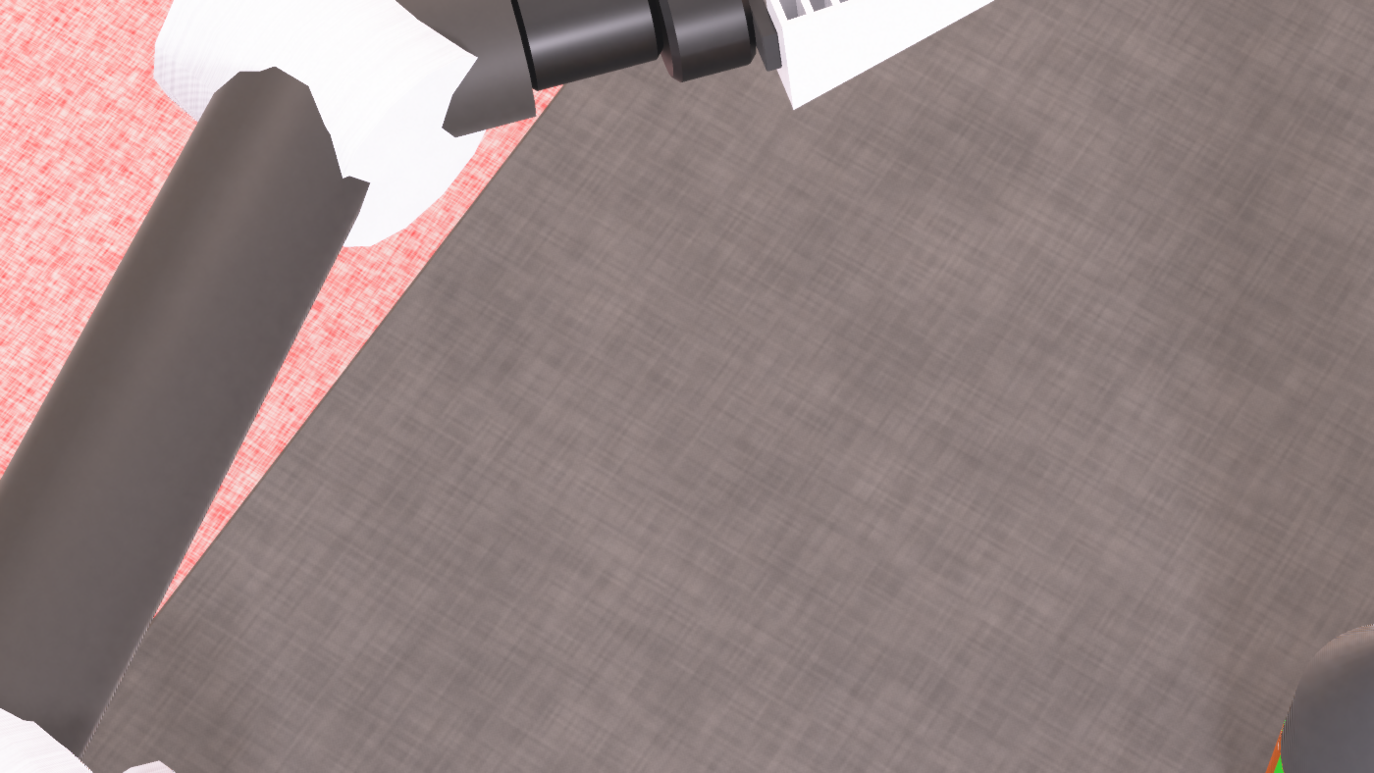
Question: Report the depth value at point (377, 11). Tell me briefly.
Answer: Looks like 4.4 feet.

Question: Report the depth value at point (756, 198). Tell me briefly.
Answer: Looks like 5.5 feet.

Question: Report the depth value at point (1286, 265). Tell me briefly.
Answer: Looks like 5.5 feet.

